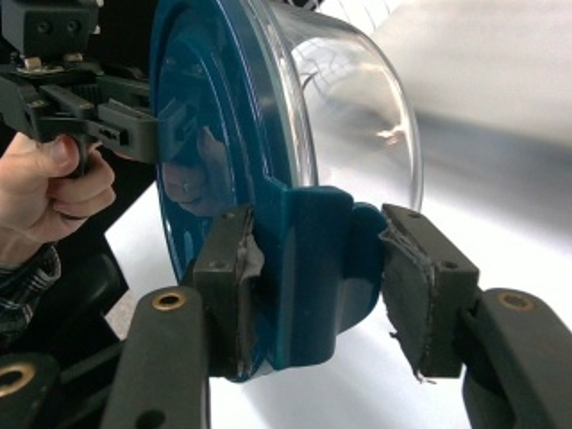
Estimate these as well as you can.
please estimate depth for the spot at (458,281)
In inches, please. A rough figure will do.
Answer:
3 inches or so.
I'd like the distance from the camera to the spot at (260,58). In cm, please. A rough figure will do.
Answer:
About 9 centimeters from the camera.
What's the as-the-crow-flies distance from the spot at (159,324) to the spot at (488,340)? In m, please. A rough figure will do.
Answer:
It comes to 0.05 meters.
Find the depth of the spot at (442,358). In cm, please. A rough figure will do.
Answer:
Depth: 8 centimeters.
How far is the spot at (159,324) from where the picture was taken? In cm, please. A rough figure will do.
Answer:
Approximately 6 centimeters.
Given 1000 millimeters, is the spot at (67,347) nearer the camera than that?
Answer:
Yes
